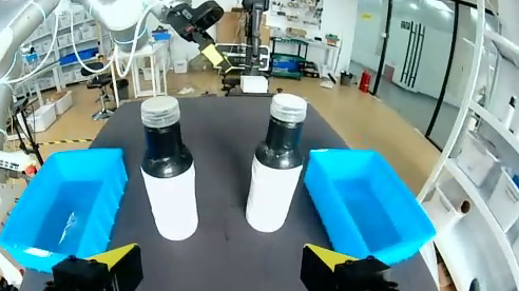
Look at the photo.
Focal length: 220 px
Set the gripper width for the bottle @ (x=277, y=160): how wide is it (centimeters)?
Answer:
roughly 5.8 cm
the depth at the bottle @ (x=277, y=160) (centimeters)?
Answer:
roughly 25.4 cm
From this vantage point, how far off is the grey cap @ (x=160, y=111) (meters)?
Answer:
roughly 0.199 m
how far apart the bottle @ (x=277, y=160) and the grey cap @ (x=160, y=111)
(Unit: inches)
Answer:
roughly 5.5 in
